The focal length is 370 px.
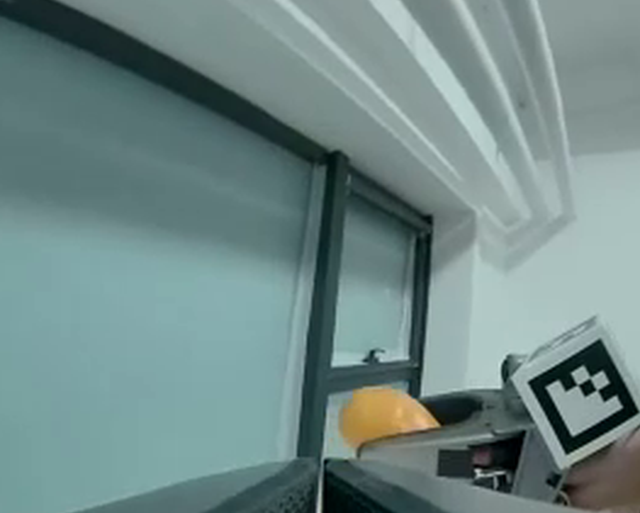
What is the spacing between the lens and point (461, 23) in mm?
941

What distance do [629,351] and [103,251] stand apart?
2.98 meters

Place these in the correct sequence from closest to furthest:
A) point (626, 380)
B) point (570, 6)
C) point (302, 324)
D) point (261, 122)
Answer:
1. point (626, 380)
2. point (261, 122)
3. point (302, 324)
4. point (570, 6)

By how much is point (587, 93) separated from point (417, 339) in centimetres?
249.9

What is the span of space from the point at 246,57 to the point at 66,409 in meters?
0.99

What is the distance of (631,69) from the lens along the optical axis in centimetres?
229.3

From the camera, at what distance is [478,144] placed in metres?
1.68

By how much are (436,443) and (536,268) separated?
2784 millimetres

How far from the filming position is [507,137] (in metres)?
1.51

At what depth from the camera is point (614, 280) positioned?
86.07 inches

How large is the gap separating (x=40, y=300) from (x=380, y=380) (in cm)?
146.7

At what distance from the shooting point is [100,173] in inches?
32.49

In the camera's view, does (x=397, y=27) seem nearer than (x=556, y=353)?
No

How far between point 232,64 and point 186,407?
0.98m

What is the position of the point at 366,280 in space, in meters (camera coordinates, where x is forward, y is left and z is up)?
(1.702, -0.216, -0.113)

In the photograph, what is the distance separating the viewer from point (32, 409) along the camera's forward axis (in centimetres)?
66.3

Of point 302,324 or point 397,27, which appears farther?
point 302,324

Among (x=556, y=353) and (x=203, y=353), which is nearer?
(x=556, y=353)

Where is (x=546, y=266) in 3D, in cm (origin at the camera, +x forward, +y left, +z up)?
(250.2, -169.3, -5.6)

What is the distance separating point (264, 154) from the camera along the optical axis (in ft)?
4.11

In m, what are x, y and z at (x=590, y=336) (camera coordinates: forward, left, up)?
(0.174, -0.150, -0.043)

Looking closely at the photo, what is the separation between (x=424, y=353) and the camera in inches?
77.50

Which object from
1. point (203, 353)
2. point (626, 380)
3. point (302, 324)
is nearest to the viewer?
point (626, 380)
